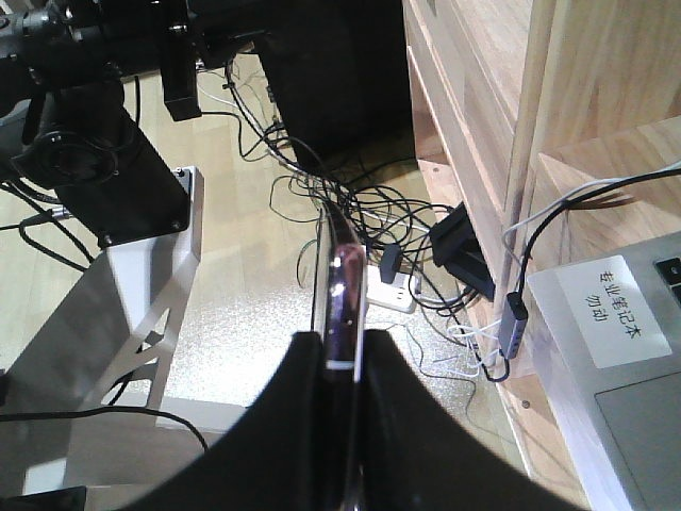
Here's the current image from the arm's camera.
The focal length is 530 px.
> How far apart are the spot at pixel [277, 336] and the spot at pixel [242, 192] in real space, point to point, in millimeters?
about 492 mm
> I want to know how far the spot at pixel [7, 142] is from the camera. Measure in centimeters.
about 39.5 cm
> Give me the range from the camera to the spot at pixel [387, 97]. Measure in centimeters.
about 144.8 cm
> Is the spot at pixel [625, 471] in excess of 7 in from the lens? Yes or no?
yes
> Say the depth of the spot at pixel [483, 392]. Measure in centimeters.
about 113.5 cm
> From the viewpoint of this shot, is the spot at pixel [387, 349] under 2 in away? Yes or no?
no
